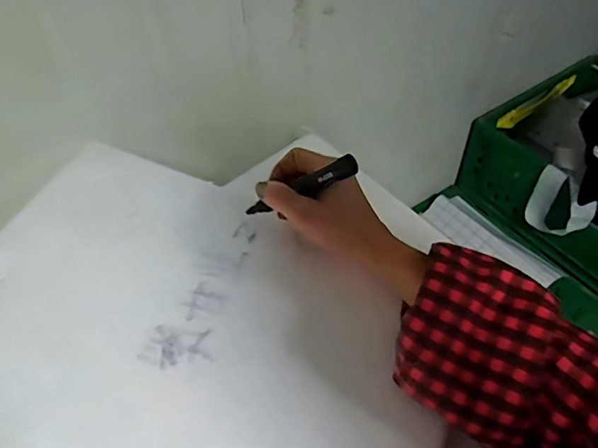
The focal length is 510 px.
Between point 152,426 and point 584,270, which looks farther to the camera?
point 584,270

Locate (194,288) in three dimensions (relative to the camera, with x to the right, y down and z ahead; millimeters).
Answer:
(-90, 55, 436)

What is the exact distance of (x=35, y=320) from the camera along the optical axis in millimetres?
410

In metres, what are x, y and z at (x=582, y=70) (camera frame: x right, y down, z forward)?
(0.738, -0.399, 1.322)

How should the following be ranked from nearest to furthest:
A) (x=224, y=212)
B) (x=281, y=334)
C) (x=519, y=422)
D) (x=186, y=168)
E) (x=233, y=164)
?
(x=519, y=422)
(x=281, y=334)
(x=224, y=212)
(x=186, y=168)
(x=233, y=164)

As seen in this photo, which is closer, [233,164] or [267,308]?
[267,308]

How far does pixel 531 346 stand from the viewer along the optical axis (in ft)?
1.180

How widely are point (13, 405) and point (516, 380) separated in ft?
1.199

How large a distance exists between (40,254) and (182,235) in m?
0.122

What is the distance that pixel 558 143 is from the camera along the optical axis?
114.9cm

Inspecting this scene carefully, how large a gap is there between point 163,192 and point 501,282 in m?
0.310

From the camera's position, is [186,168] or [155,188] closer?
[155,188]

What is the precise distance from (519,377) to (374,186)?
283mm

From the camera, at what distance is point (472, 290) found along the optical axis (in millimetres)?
381

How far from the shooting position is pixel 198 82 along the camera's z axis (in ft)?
1.943

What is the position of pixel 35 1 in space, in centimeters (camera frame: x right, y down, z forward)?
(-23.5, -19.8, 45.2)

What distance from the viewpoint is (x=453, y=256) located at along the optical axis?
0.398 m

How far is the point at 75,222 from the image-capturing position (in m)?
0.460

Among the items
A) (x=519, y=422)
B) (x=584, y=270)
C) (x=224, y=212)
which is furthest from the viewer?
(x=584, y=270)

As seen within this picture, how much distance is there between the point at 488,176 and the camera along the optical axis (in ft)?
3.583

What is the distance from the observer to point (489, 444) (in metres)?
0.375

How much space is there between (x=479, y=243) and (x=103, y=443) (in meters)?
0.893

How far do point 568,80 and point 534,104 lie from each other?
0.557 ft
